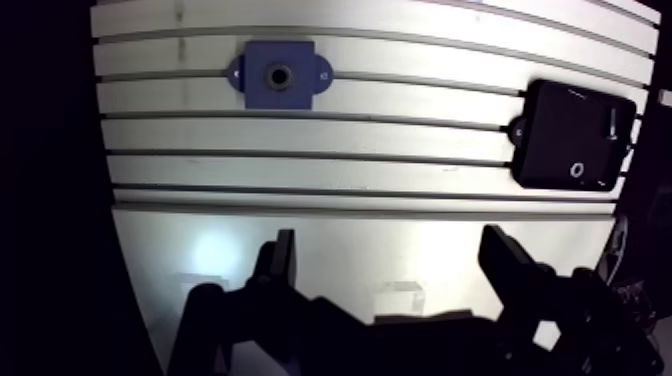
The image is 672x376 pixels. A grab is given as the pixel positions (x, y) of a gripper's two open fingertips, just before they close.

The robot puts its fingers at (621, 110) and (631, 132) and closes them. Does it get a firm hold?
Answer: No

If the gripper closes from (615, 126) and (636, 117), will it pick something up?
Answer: Yes

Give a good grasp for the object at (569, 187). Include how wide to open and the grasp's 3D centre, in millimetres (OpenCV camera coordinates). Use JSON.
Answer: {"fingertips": [[561, 196], [567, 175]], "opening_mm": 35, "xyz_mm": [361, -8, 489]}

